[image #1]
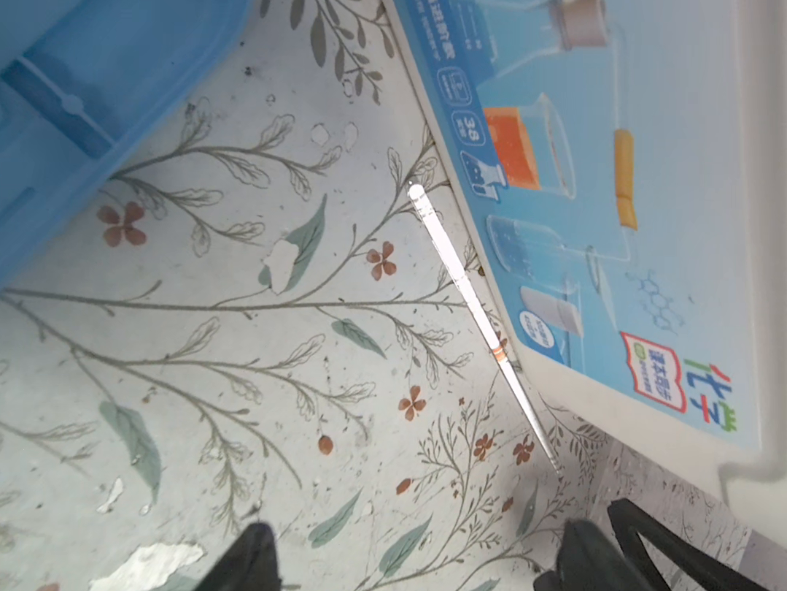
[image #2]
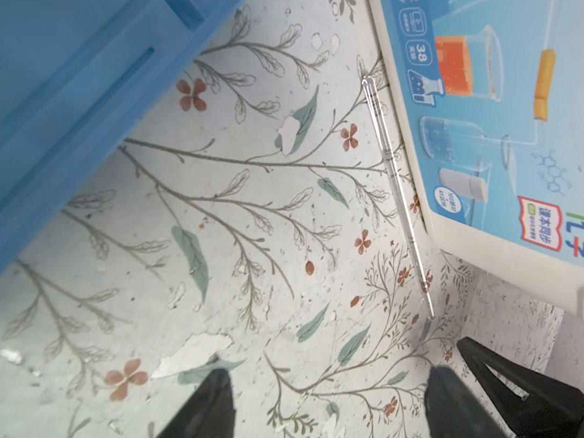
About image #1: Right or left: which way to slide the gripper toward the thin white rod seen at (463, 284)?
right
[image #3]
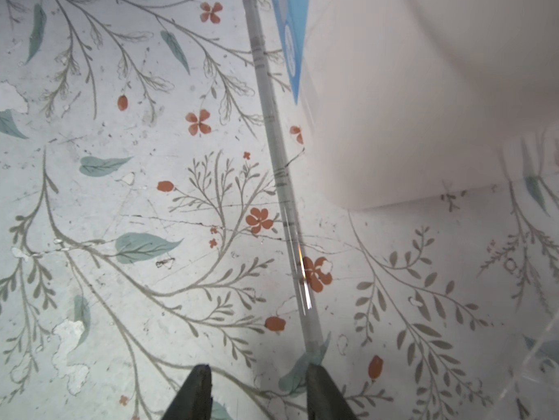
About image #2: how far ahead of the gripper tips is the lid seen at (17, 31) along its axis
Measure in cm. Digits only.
4
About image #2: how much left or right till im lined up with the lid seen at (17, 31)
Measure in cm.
left: 8
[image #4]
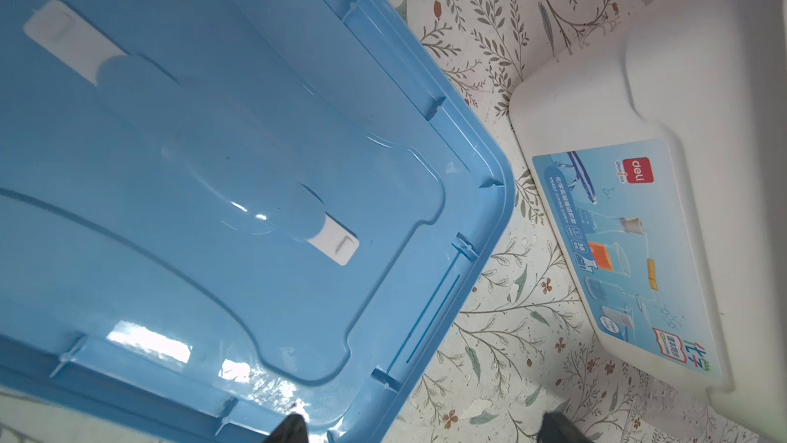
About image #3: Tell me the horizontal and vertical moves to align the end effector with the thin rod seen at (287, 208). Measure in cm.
right: 2 and up: 3
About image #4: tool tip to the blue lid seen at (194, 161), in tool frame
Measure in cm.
left: 12, up: 5 and forward: 10
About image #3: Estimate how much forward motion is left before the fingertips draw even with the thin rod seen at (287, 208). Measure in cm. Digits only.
6
